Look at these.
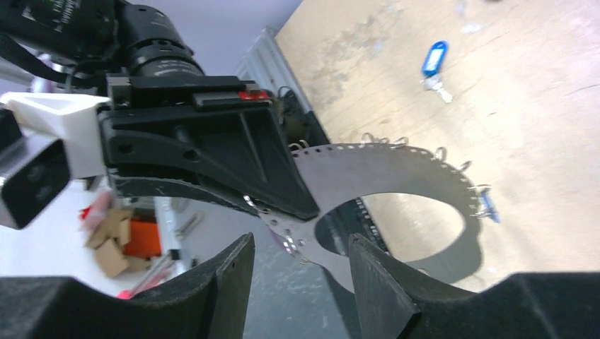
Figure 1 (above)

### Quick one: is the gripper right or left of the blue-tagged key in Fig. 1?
Left.

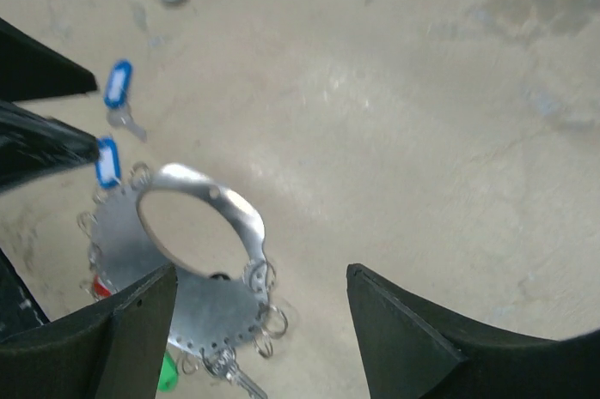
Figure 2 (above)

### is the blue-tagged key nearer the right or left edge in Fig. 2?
Left.

